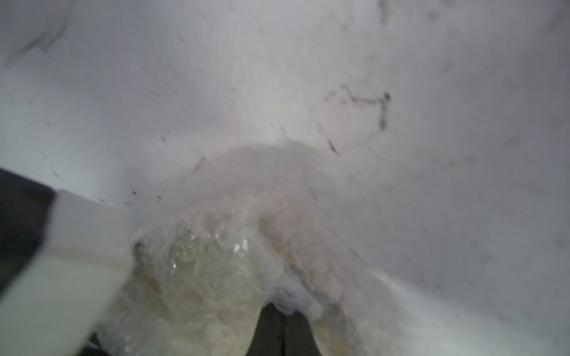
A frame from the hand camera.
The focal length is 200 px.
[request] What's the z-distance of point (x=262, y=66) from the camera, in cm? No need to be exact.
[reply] Approx. 7 centimetres.
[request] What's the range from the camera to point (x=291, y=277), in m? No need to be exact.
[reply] Approx. 0.09 metres.
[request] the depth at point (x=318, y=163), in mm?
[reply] Approx. 80 millimetres.
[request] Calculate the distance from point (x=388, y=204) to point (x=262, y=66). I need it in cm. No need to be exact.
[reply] Approx. 7 centimetres.
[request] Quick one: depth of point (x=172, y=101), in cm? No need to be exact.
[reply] Approx. 9 centimetres.
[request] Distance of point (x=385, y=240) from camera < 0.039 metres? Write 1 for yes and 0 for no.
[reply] 0
